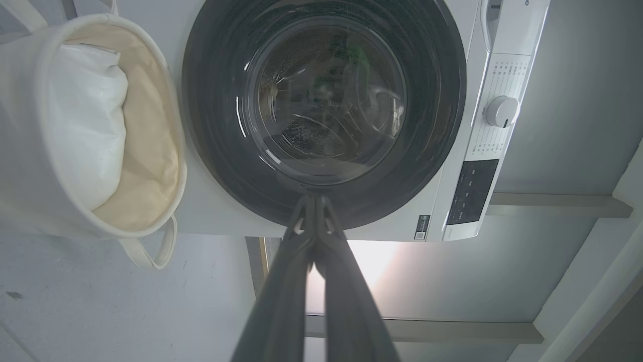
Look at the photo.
Prompt: how far is pixel (434, 212) from pixel (486, 94) in real life
Answer in m. Round it.
Response: 0.24 m

Prompt: What depth would a depth sensor at the camera report for pixel (361, 191)? Answer in m. Round it.
Response: 0.48 m

Prompt: Looking at this photo, what's the depth of pixel (403, 221)? Answer in m. Round it.
Response: 0.51 m

